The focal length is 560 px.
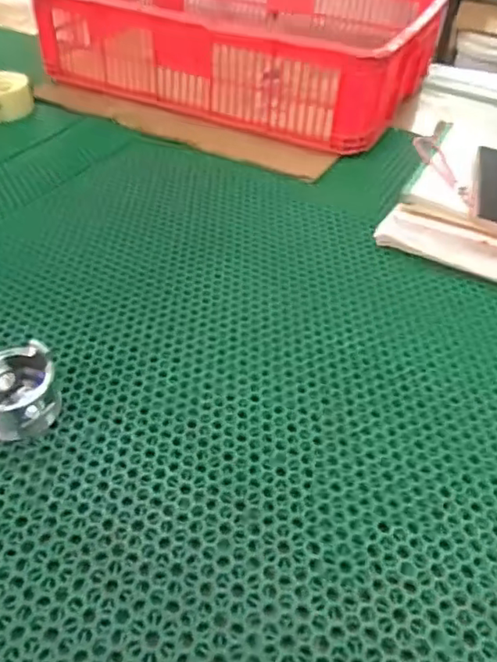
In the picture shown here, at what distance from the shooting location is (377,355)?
1.746ft

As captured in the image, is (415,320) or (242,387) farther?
(415,320)

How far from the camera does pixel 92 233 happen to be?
0.655 m

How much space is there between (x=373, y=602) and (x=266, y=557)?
73 mm

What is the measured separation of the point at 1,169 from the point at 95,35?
29.2cm

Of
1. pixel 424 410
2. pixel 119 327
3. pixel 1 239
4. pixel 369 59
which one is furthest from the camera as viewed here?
pixel 369 59

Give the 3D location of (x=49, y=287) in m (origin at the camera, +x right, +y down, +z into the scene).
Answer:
(-0.209, -0.046, 0.585)

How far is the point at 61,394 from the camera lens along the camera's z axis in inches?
18.56

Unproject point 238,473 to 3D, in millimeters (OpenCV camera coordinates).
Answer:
(-8, 108, 432)

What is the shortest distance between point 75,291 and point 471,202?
45.6cm

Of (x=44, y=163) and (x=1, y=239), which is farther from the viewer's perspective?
(x=44, y=163)

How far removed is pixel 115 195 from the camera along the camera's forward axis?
2.362 ft

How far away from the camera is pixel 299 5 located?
3.495ft

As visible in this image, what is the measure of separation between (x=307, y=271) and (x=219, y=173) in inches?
9.29

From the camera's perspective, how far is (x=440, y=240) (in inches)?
25.90

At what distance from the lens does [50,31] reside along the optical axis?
0.901 m

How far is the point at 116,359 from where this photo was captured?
1.687ft

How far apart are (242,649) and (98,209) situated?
523 millimetres

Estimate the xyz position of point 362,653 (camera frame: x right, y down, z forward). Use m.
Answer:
(0.068, 0.194, 0.348)

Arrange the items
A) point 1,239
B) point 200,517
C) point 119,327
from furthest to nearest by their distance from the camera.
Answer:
point 1,239
point 119,327
point 200,517

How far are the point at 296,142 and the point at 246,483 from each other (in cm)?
56.4

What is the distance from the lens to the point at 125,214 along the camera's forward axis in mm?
690

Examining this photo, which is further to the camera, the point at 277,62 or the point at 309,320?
the point at 277,62
